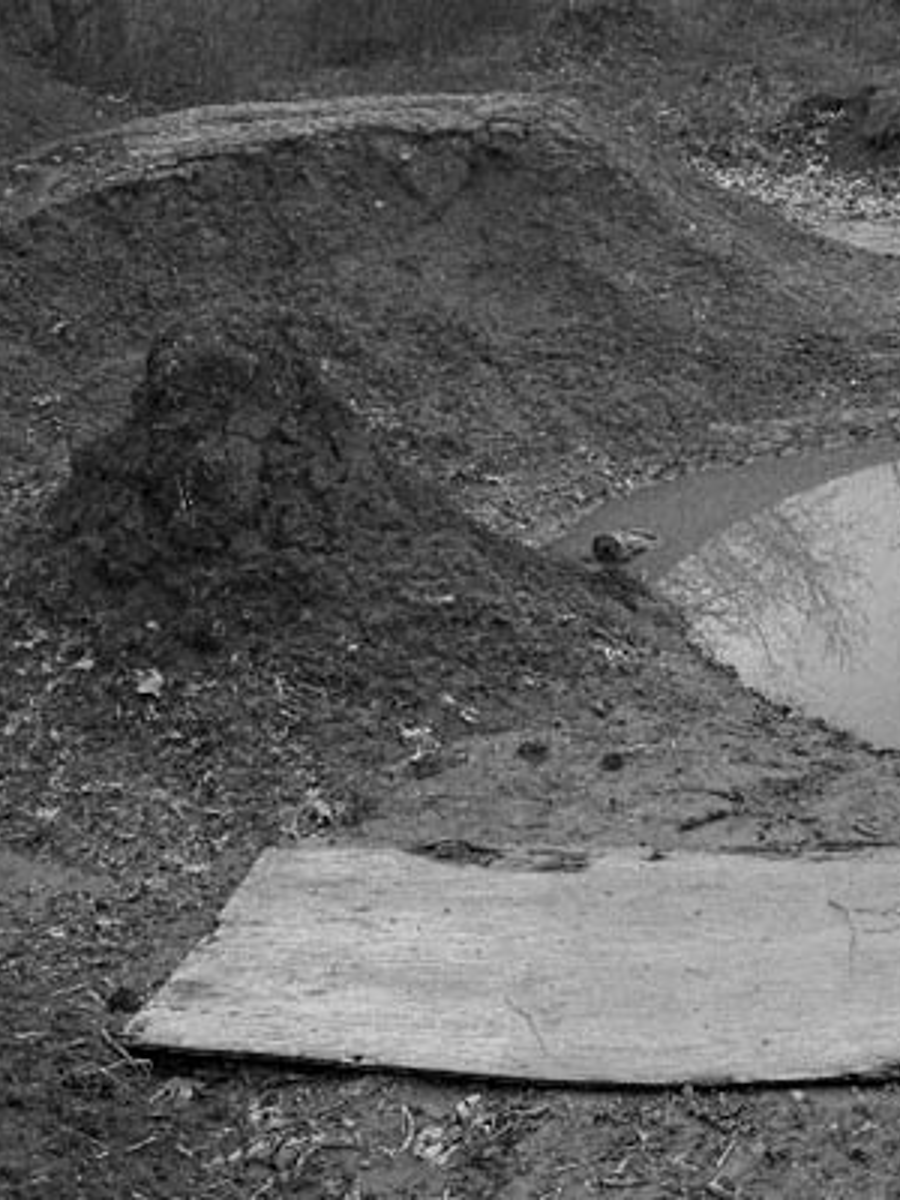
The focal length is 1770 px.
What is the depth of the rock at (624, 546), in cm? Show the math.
Edges: (590, 544), (656, 544)
Real size: about 24.1 cm
Size in pixels = 656 - 590 = 66 px
Distance from the camera = focal length * real size / size in pixels = 1770 * 24.1 / 66 = 646.3 cm
